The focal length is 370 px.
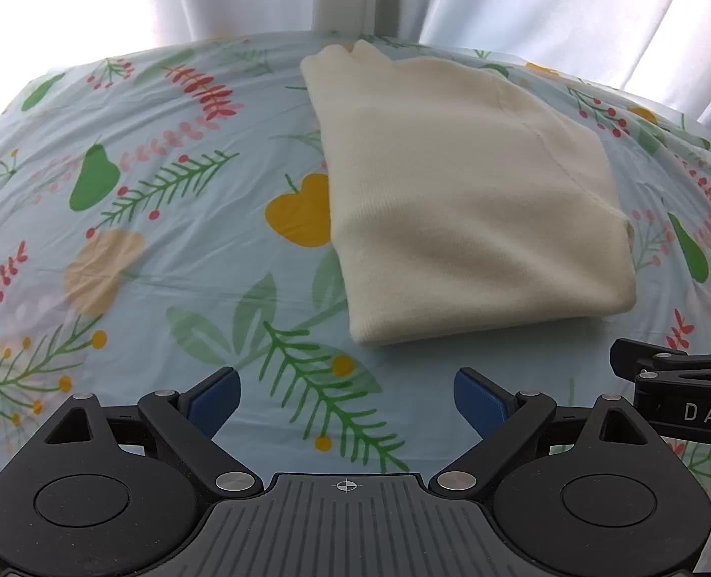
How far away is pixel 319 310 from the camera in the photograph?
0.238 meters

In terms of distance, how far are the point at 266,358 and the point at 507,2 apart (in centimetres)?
49.7

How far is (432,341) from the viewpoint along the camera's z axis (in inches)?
9.13

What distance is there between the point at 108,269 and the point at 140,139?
0.474 ft

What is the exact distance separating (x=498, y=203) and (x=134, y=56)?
473 mm

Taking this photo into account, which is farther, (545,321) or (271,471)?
(545,321)

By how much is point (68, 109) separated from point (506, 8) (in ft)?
1.882

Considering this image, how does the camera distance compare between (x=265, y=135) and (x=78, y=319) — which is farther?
(x=265, y=135)

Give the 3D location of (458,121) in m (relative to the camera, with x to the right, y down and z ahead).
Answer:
(0.077, -0.123, 0.253)

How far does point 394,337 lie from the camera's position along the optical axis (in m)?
0.211

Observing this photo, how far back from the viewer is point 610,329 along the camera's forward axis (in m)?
0.238

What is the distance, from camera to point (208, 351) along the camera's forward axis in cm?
22.3

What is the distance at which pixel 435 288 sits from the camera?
0.685 feet

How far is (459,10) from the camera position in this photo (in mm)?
372

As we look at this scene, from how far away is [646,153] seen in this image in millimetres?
329

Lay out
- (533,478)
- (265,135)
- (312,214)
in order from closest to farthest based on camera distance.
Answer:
(533,478), (312,214), (265,135)

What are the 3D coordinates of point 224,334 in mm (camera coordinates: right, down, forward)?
(-83, 30, 228)
